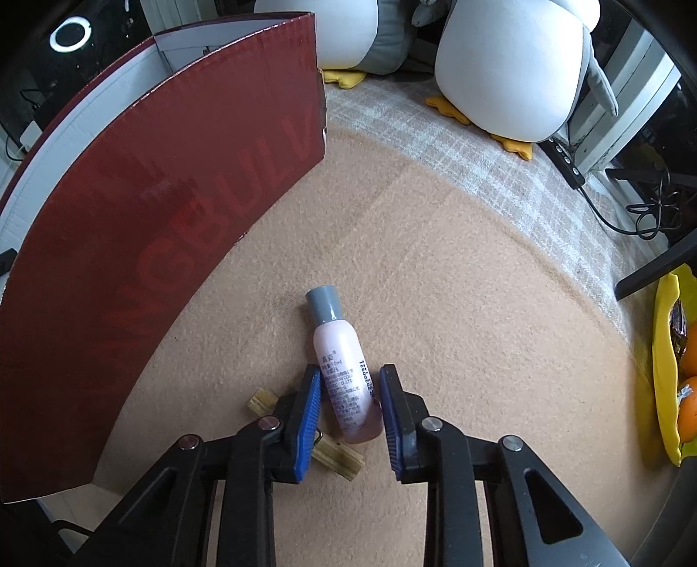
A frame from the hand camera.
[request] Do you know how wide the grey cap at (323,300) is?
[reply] Looks like 1.4 centimeters.
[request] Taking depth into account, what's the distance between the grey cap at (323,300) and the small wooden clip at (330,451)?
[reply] 6.8 centimeters or so.
